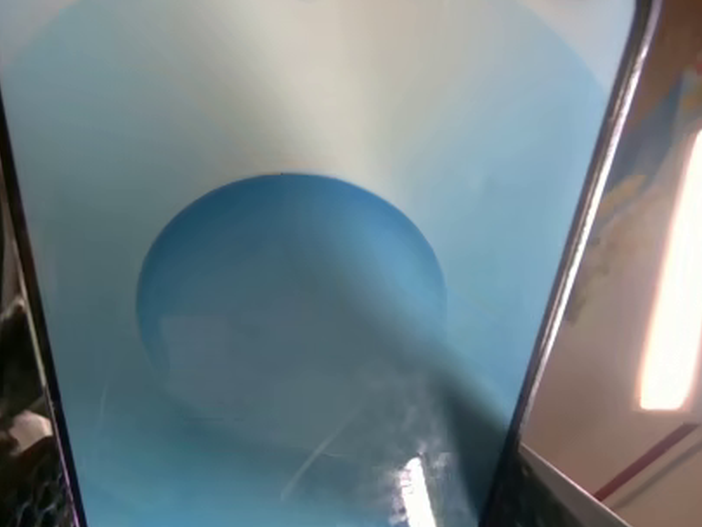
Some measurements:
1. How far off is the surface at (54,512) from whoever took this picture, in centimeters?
7.7
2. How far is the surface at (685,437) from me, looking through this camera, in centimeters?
300.7
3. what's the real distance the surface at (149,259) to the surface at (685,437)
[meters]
3.496
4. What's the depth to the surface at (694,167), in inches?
115.9
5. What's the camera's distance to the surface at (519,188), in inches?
2.7
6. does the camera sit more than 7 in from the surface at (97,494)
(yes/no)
No.
